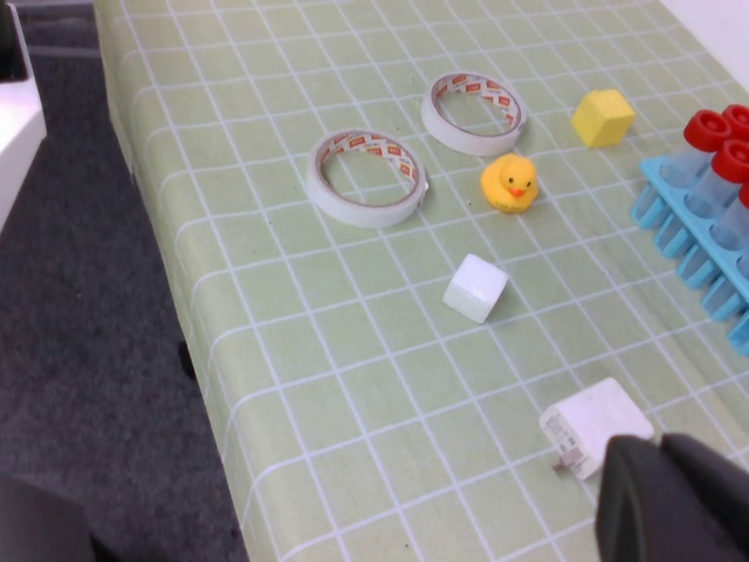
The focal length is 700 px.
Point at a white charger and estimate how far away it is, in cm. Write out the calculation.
Location: (596, 425)
Opposite edges: (556, 450), (633, 401)
Span in pixels = sqrt((633 - 556)^2 + (450 - 401)^2) = 91 px
Real span ≈ 6.1 cm
Distance from the camera = focal length * real span / span in pixels = 700 * 6.1 / 91 = 46.9 cm
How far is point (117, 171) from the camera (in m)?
1.541
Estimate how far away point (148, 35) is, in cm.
63.5
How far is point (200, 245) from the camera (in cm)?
51.2
